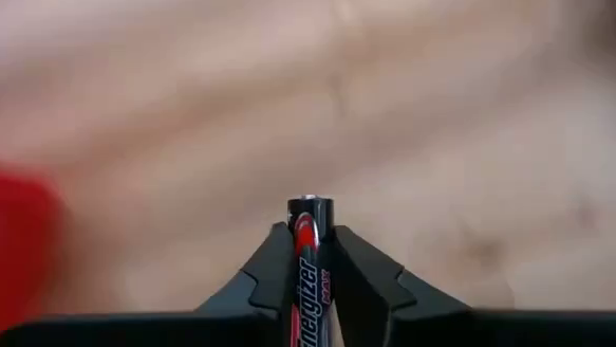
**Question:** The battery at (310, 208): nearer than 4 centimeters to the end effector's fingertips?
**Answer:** Yes

